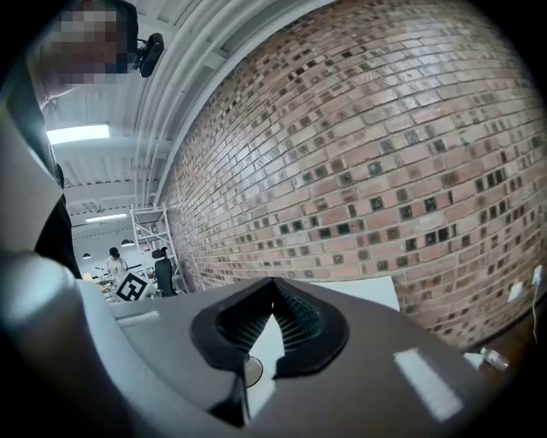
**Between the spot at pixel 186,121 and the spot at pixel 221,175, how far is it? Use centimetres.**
114.9 cm

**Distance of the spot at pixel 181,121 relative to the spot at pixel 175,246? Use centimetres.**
197.8 cm

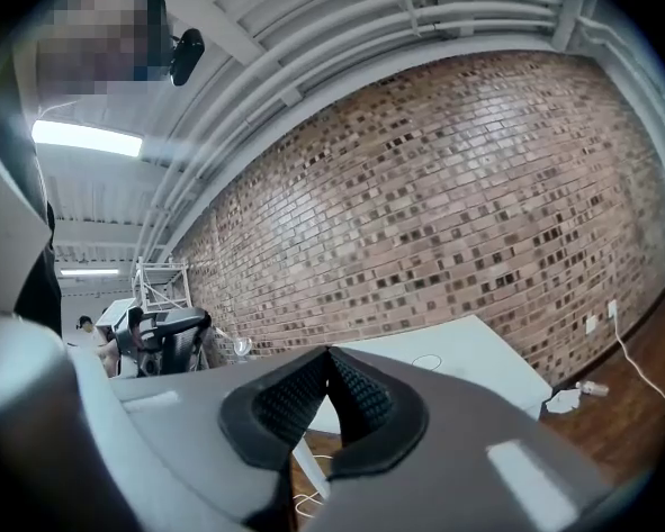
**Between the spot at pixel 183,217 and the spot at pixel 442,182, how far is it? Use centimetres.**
300.1 cm

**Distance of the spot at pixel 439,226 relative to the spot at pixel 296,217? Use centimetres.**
85.7 cm

